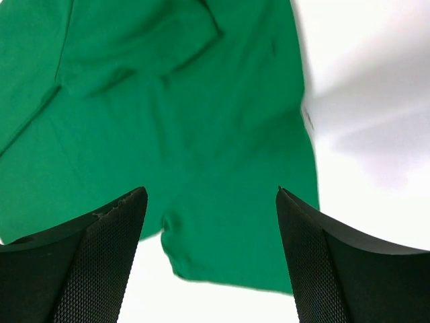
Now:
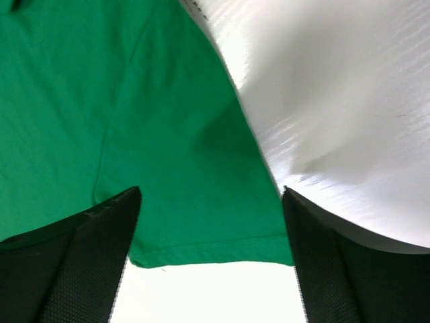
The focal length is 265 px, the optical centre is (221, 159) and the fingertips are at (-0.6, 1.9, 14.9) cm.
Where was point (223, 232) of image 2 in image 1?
[269, 266]
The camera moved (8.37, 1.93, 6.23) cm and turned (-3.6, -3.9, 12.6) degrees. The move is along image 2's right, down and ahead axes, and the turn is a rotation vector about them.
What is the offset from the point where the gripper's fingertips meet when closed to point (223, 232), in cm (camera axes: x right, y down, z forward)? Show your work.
Same point in image 1: (269, 266)
Lens distortion: small
Without the rotation = (269, 266) rotated by (3.6, 3.9, -12.6) degrees = (307, 234)
Parallax in x = 307 − 223 = 84 px
Pixels from centre = 307 − 221 = 86 px
Depth = (focal length × move right − pixels from centre × move ahead) ÷ parallax = (265 × 8.37 − 86 × 6.23) ÷ 84 = (2218.05 − 535.78) ÷ 84 = 1682.27 ÷ 84 = 20.0 cm
Right of the camera = (x − centre x) × depth ÷ focal length = (223 − 221) × 20.0 ÷ 265 = 0.2 cm
Down from the camera = (y − centre y) × depth ÷ focal length = (232 − 159) × 20.0 ÷ 265 = 5.5 cm
Offset = (right, down, depth) − fingertips = (0.2, 5.5, 20.0) − (-0.6, 1.9, 14.9) = (0.8, 3.6, 5.1) cm
Would closing now pinch that exact spot? no
